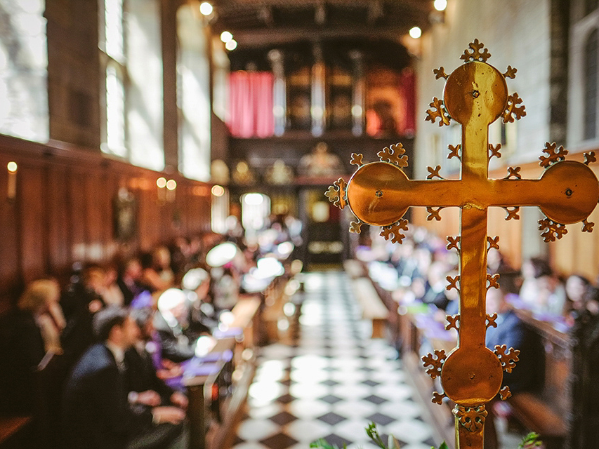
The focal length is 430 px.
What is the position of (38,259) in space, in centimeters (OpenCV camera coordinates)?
(-283, 38, 472)

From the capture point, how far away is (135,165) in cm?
737

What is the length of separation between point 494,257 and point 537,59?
11.1 ft

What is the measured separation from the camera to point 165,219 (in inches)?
364

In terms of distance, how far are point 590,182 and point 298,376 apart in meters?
5.34

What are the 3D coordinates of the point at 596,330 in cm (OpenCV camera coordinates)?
(202, 72, 288)

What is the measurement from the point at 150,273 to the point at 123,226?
871 millimetres

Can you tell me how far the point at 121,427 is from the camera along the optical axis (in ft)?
9.77

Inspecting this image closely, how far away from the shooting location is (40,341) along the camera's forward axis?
378 cm

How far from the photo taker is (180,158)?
37.0 feet

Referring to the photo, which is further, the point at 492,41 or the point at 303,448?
the point at 492,41

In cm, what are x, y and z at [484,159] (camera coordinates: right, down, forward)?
(53, -19, 123)

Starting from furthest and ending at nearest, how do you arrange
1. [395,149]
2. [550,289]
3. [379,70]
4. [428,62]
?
[379,70] > [428,62] > [550,289] > [395,149]

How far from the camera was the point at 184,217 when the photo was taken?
1077 cm

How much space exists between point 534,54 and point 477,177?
742 centimetres

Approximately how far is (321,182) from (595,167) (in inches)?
422

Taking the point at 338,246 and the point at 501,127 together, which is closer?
the point at 501,127

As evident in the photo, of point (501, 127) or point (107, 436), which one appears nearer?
point (107, 436)

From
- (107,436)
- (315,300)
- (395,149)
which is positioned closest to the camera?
(395,149)

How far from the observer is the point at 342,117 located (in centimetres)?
1657

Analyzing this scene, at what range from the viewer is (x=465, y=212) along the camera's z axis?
1.24m

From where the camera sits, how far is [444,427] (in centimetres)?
407

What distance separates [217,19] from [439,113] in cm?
1434
